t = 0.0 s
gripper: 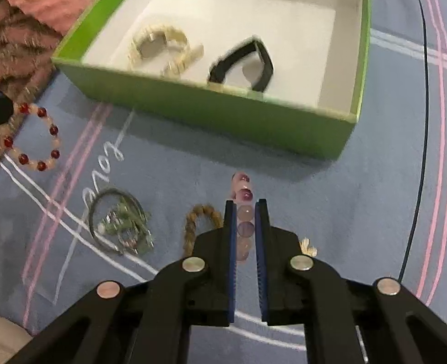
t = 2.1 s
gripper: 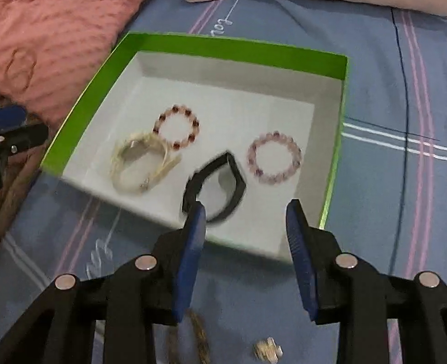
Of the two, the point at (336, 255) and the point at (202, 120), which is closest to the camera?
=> The point at (336, 255)
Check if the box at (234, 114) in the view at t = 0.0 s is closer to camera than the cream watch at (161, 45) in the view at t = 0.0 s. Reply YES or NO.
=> YES
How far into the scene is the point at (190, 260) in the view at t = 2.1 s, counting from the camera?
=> Approx. 0.095 m
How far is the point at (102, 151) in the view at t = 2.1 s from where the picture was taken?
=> Approx. 0.329 m
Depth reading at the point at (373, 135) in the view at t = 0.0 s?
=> Approx. 0.225 m
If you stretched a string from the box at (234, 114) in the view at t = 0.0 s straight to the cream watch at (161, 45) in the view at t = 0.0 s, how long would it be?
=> Approx. 0.137 m
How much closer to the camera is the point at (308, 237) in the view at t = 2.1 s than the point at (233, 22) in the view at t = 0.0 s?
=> 0.182 m
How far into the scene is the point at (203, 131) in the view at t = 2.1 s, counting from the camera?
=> Approx. 0.316 m
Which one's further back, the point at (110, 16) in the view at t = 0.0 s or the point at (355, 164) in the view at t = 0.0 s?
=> The point at (110, 16) in the view at t = 0.0 s
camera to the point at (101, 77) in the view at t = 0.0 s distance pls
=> Approx. 0.216 m
